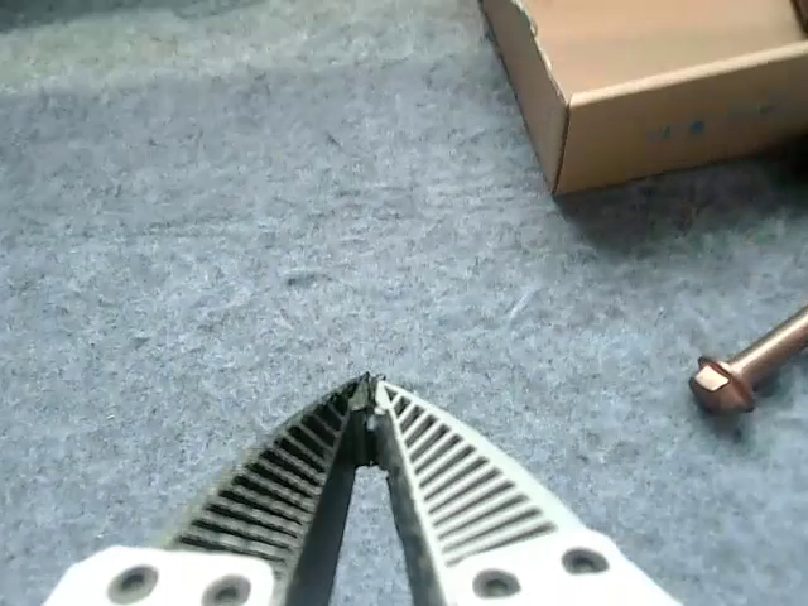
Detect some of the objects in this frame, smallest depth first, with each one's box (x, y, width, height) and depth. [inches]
1. copper hex bolt: [689, 307, 119, 107]; 6.5 in
2. brown cardboard box: [481, 0, 327, 193]; 6.7 in

